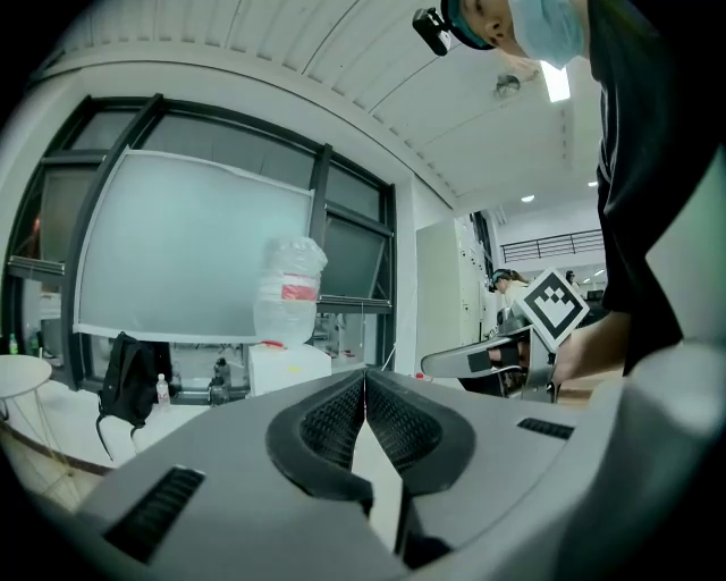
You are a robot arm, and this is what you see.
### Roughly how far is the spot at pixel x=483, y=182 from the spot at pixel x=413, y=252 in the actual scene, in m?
About 2.04m apart.

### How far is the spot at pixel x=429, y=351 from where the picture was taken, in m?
It's roughly 1.49m from the lens.

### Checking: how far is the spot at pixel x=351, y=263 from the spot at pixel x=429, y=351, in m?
Looks like 1.13m.

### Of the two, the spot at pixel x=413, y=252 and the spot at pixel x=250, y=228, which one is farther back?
The more distant is the spot at pixel x=413, y=252.

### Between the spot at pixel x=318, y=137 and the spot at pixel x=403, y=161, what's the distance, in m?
They're about 1.04m apart.

